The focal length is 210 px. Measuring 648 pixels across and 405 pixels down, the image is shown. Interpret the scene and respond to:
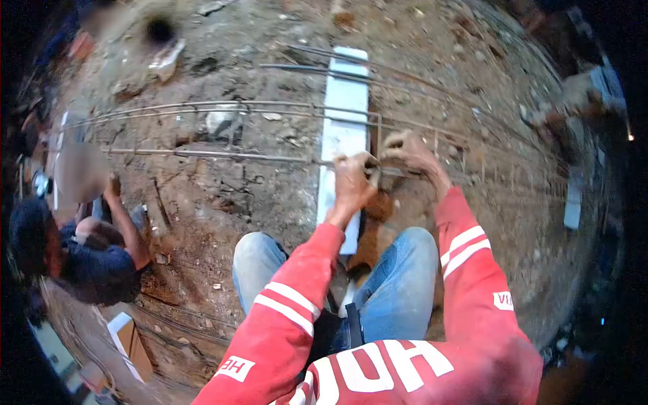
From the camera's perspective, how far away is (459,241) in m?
0.313

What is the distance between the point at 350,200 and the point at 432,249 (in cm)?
26.9

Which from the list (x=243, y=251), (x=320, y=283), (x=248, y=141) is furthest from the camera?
(x=248, y=141)

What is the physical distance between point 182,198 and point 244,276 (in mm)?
528

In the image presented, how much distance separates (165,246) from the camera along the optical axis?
72.9 cm

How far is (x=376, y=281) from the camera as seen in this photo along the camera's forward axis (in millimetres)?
559

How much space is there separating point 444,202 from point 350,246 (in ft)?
0.890

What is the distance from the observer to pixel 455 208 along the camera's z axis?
1.115 ft

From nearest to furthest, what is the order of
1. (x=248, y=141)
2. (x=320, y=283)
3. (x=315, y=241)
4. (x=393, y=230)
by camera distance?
(x=320, y=283) → (x=315, y=241) → (x=248, y=141) → (x=393, y=230)

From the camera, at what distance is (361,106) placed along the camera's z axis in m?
0.522

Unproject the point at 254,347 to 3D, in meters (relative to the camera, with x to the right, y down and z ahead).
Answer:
(-0.084, 0.197, 0.203)

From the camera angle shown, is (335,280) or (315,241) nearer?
(315,241)

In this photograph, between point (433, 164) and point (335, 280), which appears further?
point (335, 280)

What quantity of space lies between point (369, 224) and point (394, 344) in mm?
556

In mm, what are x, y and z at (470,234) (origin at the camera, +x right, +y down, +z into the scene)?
(281, 76, 308)

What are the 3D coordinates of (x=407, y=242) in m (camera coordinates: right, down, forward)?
(0.226, 0.125, 0.494)

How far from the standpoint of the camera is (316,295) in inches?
12.27

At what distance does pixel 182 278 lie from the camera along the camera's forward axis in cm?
74.2

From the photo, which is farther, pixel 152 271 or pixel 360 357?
pixel 152 271

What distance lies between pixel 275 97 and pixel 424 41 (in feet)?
2.669

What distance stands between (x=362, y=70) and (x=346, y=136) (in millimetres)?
218

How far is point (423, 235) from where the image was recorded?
0.485 m

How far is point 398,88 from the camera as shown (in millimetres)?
729
